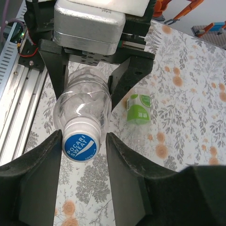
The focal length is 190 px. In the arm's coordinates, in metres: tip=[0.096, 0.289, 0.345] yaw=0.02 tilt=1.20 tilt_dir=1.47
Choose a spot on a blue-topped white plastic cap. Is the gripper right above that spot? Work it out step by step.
Blue-topped white plastic cap: at (81, 146)
Spot straight below the gripper: (84, 136)
Offset right in the picture ≈ -0.004 m
Offset up in the picture ≈ -0.010 m
Picture right, in the arm's axes = (cos(yaw), sin(yaw)) = (cos(0.02), sin(0.02)) = (1.000, 0.020)
Picture up, in the arm's axes = (-sin(yaw), cos(yaw)) = (-0.020, 1.000)
Move = offset right × picture right + offset up × picture up = -0.004 × (1.000, 0.020) + (-0.010) × (-0.020, 1.000) = (-0.004, -0.010) m
Goal = tip + move = (0.096, 0.289) + (-0.004, -0.010) = (0.092, 0.279) m
Length of the move = √((-0.004)² + (-0.010)²) = 0.011 m
Lined up (within 0.02 m)? 0.011 < 0.02, so yes
